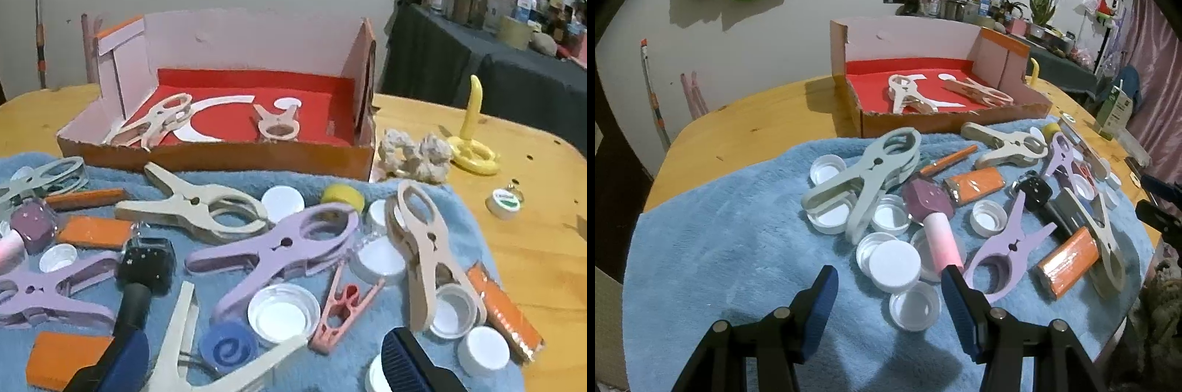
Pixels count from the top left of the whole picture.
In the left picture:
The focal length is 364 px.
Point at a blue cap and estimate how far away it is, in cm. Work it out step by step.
Position in the image: (229, 344)
Opposite edges: (200, 356), (254, 333)
Span in pixels = √((254 - 200)² + (356 - 333)²) = 59 px
Real span ≈ 3.2 cm
Distance = focal length × real span / span in pixels = 364 × 3.2 / 59 = 19.7 cm
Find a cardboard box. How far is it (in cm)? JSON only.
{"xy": [219, 158], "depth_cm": 26.5}
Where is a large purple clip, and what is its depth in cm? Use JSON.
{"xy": [284, 252], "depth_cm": 21.8}
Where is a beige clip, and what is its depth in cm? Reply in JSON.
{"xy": [427, 248], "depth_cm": 20.9}
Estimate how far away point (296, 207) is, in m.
0.252
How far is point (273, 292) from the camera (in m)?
0.207
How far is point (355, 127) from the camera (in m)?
0.358
